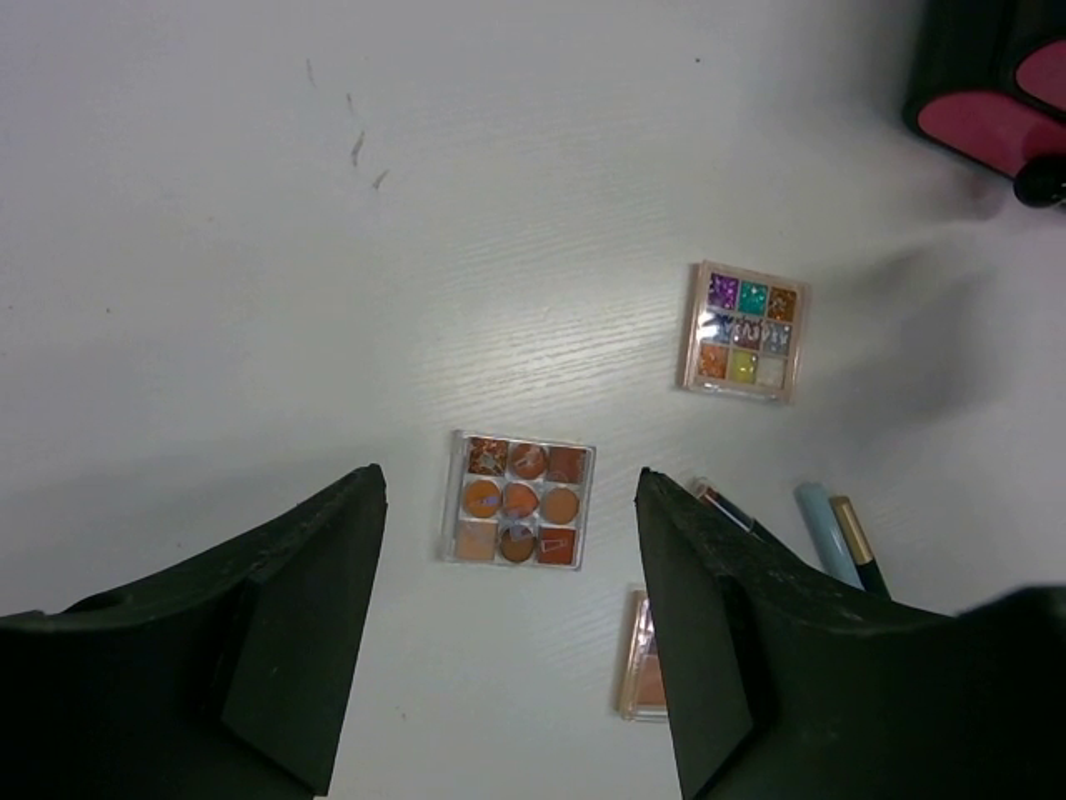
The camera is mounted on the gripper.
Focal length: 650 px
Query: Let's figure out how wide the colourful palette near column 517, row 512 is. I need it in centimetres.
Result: 7.2cm
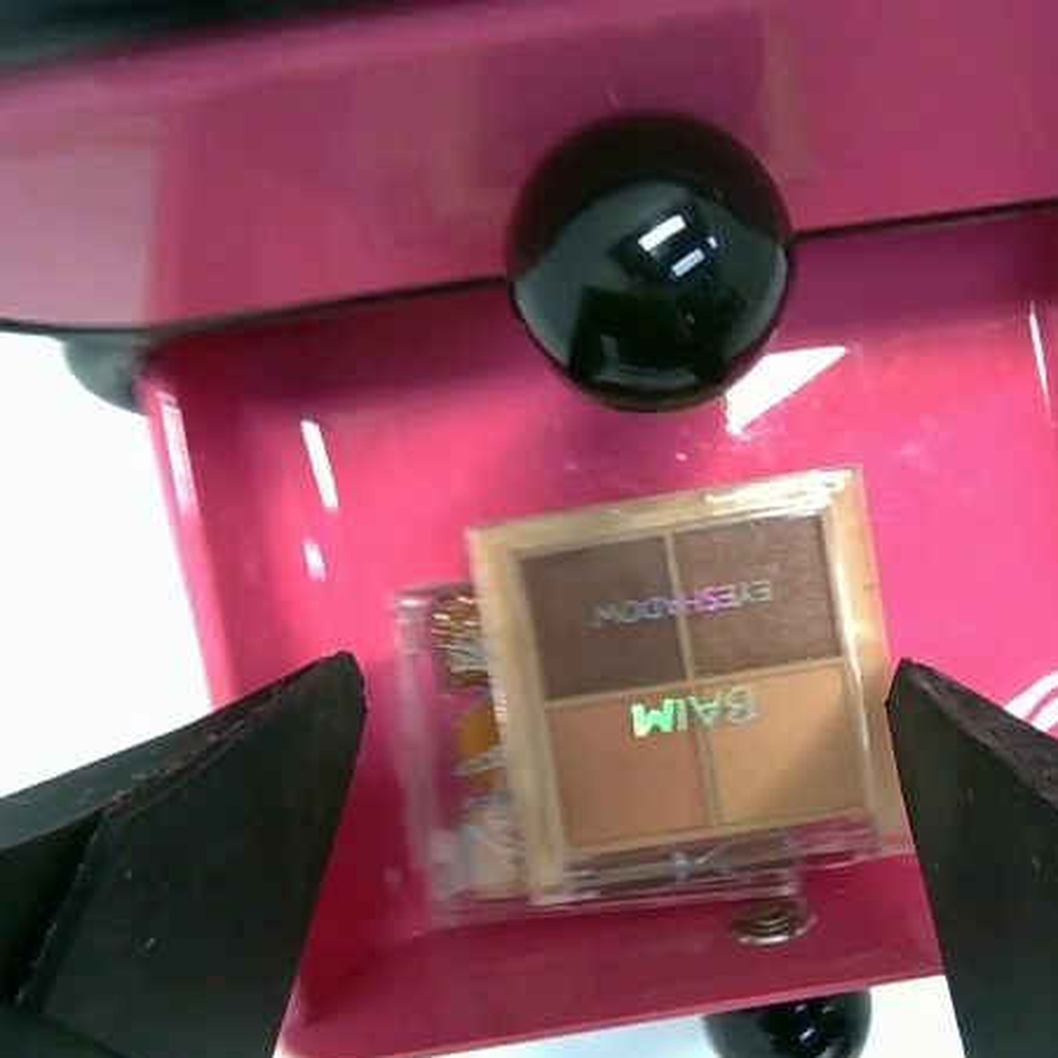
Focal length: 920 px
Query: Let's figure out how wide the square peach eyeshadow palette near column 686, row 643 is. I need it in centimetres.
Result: 6.9cm
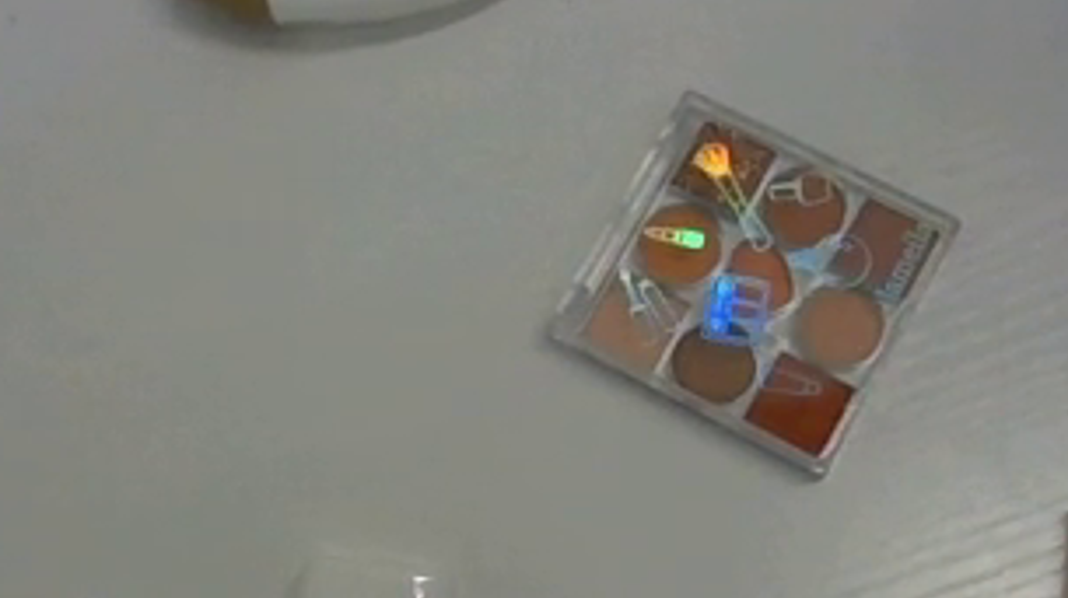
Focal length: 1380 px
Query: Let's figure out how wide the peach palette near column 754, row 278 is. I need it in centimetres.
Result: 6.8cm
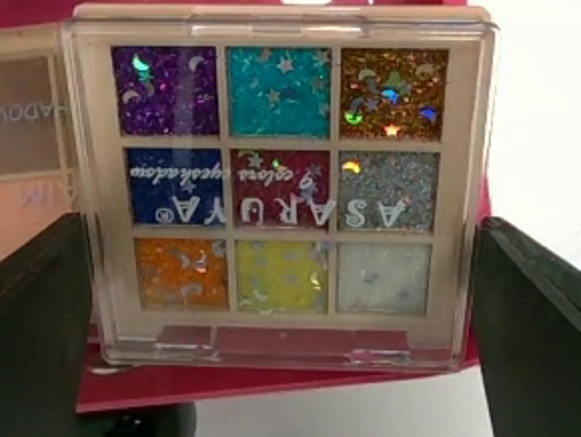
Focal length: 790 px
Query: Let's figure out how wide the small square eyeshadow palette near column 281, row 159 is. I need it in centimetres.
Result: 6.9cm
